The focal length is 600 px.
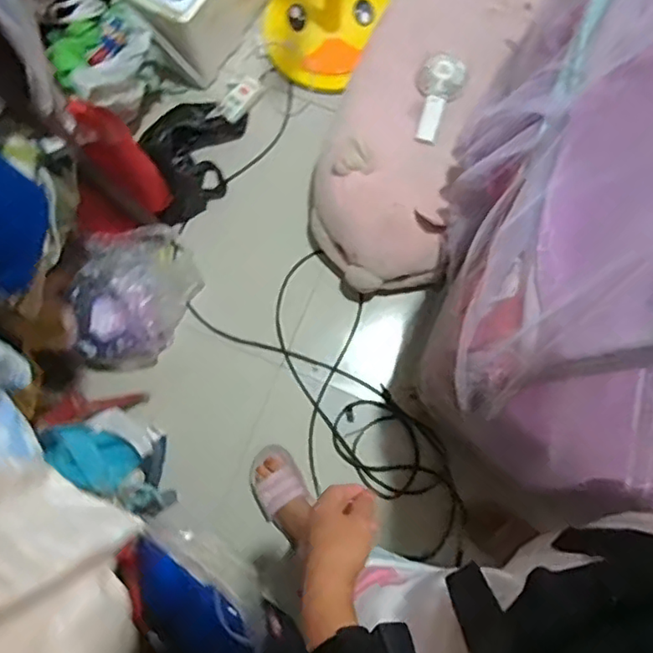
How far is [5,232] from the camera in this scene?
622 mm

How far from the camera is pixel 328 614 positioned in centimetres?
43.3

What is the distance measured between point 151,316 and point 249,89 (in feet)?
1.893

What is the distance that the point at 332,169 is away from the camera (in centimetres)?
115.7

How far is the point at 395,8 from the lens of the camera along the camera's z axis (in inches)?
47.35

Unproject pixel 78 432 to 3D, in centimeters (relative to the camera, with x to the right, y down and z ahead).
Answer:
(-37.9, 16.2, 91.4)

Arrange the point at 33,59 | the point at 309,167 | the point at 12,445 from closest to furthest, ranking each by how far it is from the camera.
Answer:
the point at 12,445
the point at 33,59
the point at 309,167

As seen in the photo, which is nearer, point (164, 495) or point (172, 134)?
point (164, 495)

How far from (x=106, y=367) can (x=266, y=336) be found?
0.339 m

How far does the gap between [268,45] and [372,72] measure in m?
0.318

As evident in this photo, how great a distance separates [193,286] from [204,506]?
456 mm

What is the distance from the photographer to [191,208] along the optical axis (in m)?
1.299

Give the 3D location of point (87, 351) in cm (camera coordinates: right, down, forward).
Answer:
(-46.3, 4.8, 115.9)

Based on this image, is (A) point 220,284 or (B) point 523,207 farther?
(A) point 220,284

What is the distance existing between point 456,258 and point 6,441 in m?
0.812

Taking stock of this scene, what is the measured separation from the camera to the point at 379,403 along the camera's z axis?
124.3cm

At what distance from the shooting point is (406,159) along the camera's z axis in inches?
46.97

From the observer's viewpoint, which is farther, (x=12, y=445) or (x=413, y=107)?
(x=413, y=107)

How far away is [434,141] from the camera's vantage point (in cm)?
120.4

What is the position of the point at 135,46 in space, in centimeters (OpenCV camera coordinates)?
(-38.1, -55.8, 119.3)

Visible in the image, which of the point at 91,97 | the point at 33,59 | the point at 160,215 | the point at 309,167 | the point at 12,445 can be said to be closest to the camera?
the point at 12,445

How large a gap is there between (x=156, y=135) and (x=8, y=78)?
464mm

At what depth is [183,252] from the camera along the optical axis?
1.283m
